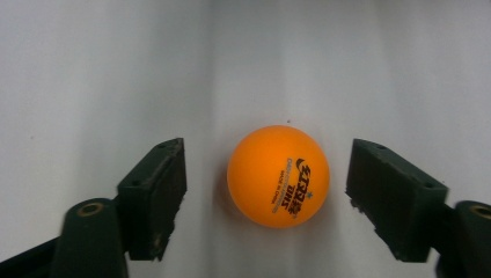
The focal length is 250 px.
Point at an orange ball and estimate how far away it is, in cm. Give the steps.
Pixel: (278, 167)
Endpoints: (242, 141), (314, 213)
Size in the image = sqrt((314 - 242)**2 + (213 - 141)**2) = 102 px
Actual size ~ 3.7 cm
Distance = focal length * actual size / size in the image = 250 * 3.7 / 102 = 9.1 cm
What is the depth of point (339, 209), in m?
0.117
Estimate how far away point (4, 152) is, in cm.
13.3
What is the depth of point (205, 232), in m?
0.117
